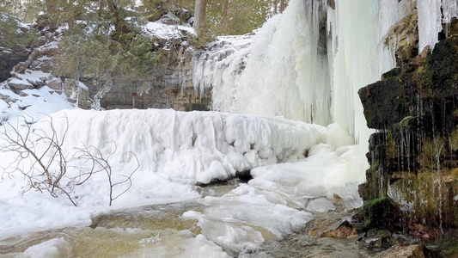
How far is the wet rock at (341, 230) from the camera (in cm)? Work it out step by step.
Edge pixels: (320, 236), (355, 229)
Physical span ≈ 32.9 cm
Apparent span = √((355 − 320)² + (236 − 229)²) = 36 px
Focal length ≈ 300 px
Depth = focal length × physical span / apparent span = 300 × 32.9 / 36 = 274.2 cm
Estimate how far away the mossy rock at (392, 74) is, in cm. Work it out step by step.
Edge pixels: (381, 76), (401, 70)
Physical span ≈ 21.7 cm
Apparent span = √((401 − 381)² + (76 − 70)²) = 21 px
Depth = focal length × physical span / apparent span = 300 × 21.7 / 21 = 310.0 cm
